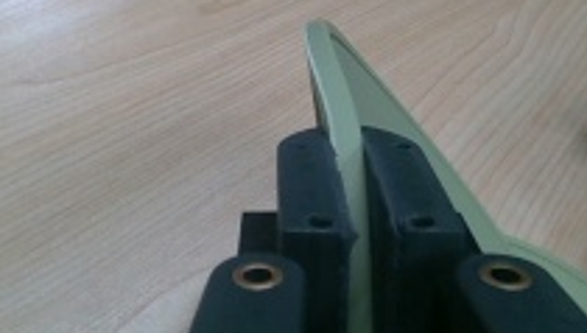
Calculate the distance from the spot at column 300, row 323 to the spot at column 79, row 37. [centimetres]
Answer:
21.4
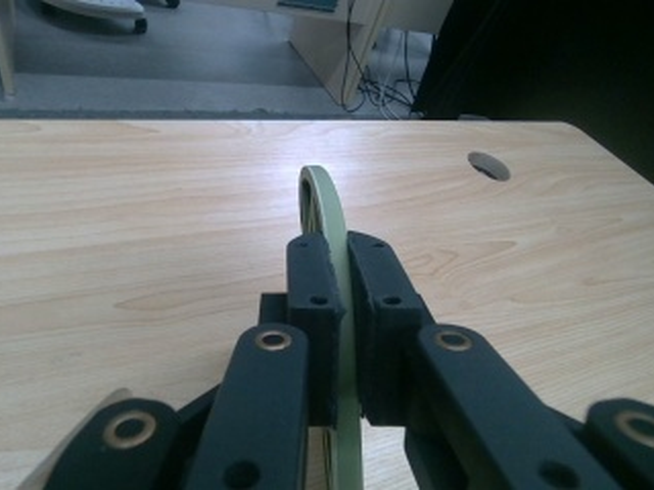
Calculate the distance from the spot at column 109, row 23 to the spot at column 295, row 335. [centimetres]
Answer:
198.5
